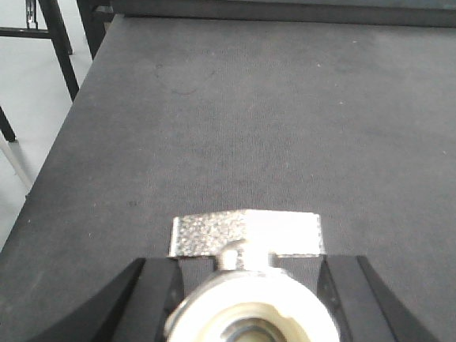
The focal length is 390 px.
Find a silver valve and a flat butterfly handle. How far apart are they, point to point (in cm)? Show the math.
Silver valve: at (249, 315), depth ≈ 9.5 cm
Flat butterfly handle: at (246, 234), depth ≈ 11.3 cm
Offset in the image plane ≈ 1.7 cm
Depth offset = 11.3 - 9.5 = 1.8 cm
Total distance = √(offset in the image plane² + depth offset²) = √(1.7² + 1.8²) = 2.5 cm
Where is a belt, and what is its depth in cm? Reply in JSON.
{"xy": [276, 117], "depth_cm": 62.3}
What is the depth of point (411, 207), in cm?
50.0
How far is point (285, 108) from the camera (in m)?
0.64
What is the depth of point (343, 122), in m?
0.62
